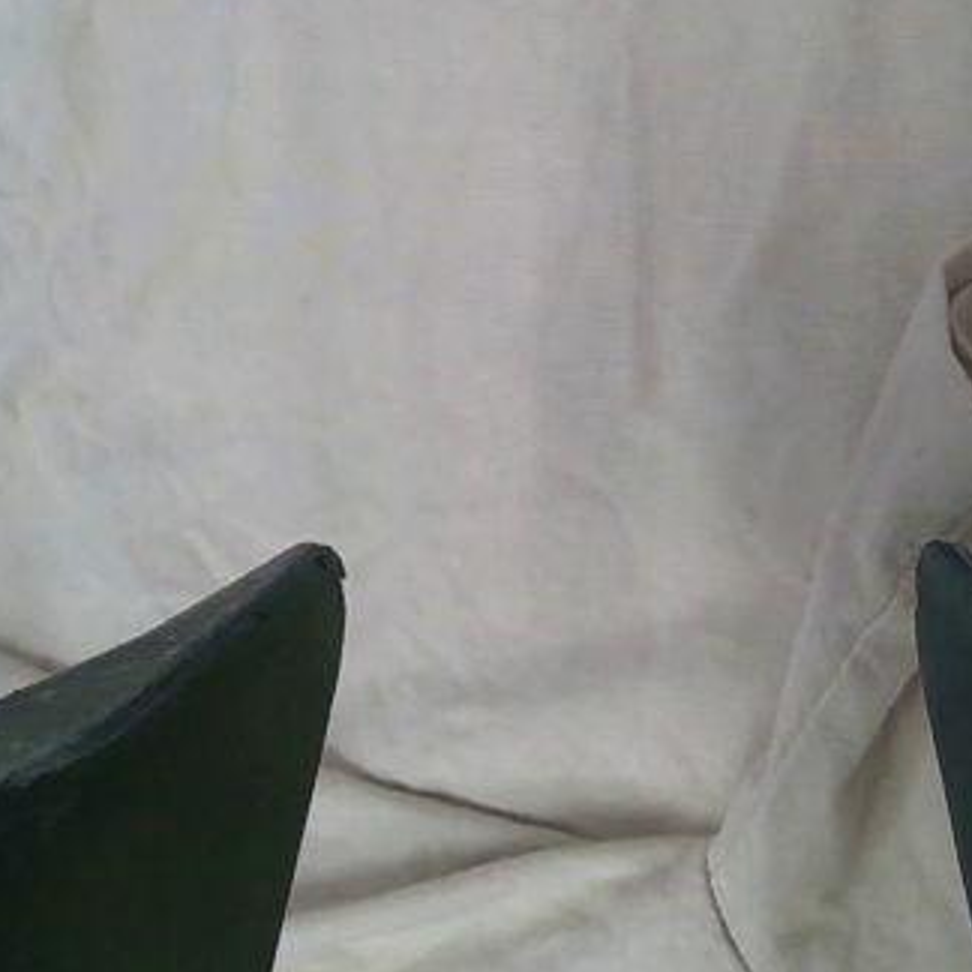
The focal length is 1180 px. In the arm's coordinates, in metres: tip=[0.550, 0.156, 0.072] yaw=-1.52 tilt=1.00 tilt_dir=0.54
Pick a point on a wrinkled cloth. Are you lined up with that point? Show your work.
Wrinkled cloth: at (421, 130)
Where the gripper would land if it went straight down: (791, 531)
Gap right in the picture ≈ -0.077 m
Gap up in the picture ≈ 0.070 m
Picture right, in the arm's axes = (cos(yaw), sin(yaw)) = (cos(-1.52), sin(-1.52)) = (0.051, -0.999)
Picture up, in the arm's axes = (-sin(yaw), cos(yaw)) = (0.999, 0.051)
Move = gap right × picture right + gap up × picture up = -0.077 × (0.051, -0.999) + 0.070 × (0.999, 0.051) = (0.066, 0.080) m
Target = tip + move = (0.550, 0.156) + (0.066, 0.080) = (0.616, 0.236) m
Length of the move = √(0.066² + 0.080²) = 0.104 m
Lined up (within 0.02 m)? 0.104 ≥ 0.02, so no
